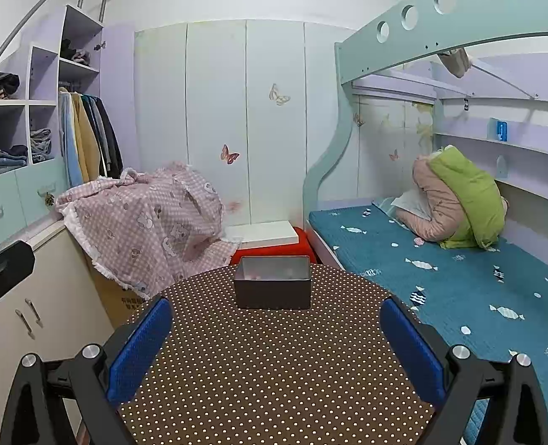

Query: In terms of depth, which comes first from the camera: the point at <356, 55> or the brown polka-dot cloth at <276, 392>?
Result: The brown polka-dot cloth at <276, 392>
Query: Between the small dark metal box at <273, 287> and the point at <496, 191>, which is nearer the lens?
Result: The small dark metal box at <273, 287>
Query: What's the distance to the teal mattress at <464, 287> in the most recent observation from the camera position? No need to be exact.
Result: Approximately 86 cm
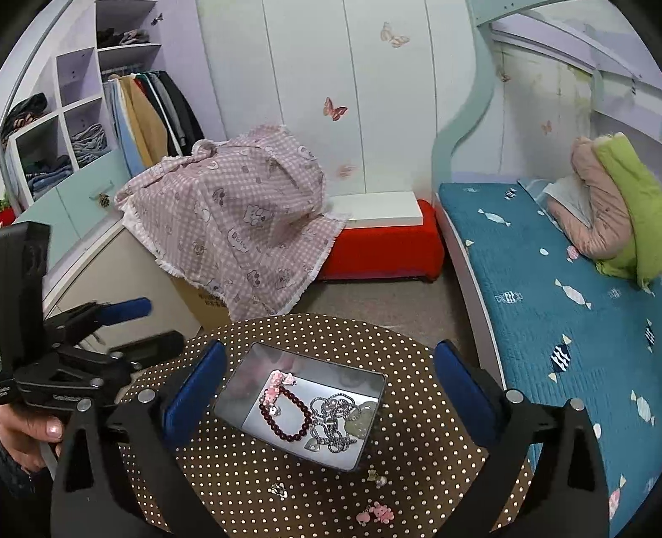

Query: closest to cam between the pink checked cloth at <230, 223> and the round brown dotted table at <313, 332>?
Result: The round brown dotted table
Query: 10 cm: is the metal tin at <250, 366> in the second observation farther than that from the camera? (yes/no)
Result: Yes
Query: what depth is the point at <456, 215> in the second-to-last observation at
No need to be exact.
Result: Approximately 113 cm
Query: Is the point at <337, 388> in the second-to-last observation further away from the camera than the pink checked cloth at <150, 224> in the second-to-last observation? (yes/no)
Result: No
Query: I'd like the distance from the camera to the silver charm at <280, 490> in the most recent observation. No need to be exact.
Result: Approximately 18 cm
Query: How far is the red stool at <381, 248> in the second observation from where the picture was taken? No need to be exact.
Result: Approximately 121 cm
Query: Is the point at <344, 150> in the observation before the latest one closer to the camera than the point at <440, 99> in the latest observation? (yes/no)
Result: No
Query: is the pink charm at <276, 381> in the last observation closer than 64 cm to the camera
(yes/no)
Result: Yes
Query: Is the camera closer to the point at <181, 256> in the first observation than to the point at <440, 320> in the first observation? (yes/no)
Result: No
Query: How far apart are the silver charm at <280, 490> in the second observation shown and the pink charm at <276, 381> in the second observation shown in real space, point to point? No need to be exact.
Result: Approximately 13 cm
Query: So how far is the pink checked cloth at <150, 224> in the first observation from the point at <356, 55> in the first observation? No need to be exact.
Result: Approximately 142 cm
